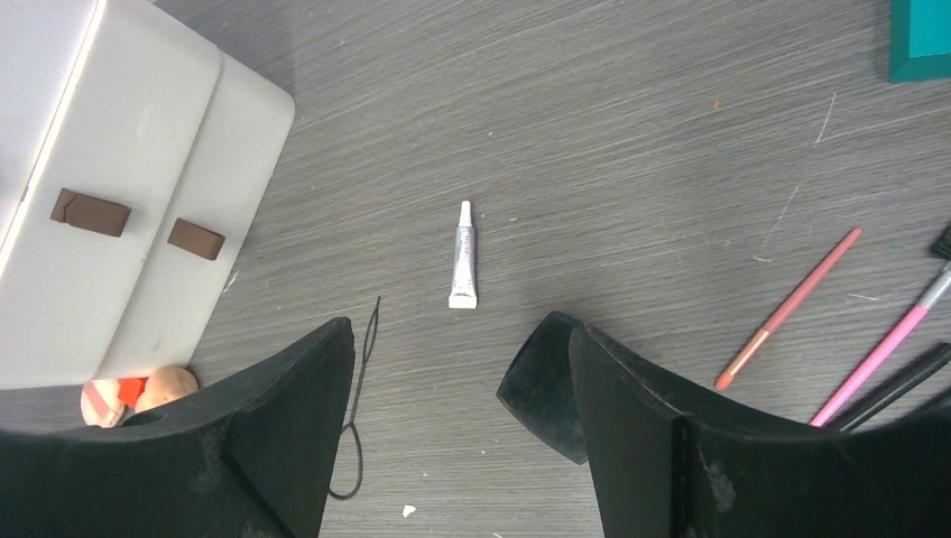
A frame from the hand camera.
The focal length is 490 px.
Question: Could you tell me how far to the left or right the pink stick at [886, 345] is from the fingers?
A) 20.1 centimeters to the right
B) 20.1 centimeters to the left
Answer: A

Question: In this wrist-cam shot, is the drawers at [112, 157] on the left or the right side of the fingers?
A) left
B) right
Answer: A

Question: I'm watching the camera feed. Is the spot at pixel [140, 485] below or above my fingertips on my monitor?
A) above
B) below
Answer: B

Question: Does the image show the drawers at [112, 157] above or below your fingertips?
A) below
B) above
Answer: B

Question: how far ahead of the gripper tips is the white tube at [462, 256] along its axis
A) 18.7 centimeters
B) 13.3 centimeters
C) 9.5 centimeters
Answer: B

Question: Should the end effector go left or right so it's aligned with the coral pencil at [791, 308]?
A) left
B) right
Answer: B

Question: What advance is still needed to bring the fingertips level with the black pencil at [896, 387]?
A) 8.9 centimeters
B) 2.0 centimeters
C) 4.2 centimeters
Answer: B

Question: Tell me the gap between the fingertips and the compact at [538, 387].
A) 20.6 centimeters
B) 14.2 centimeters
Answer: B

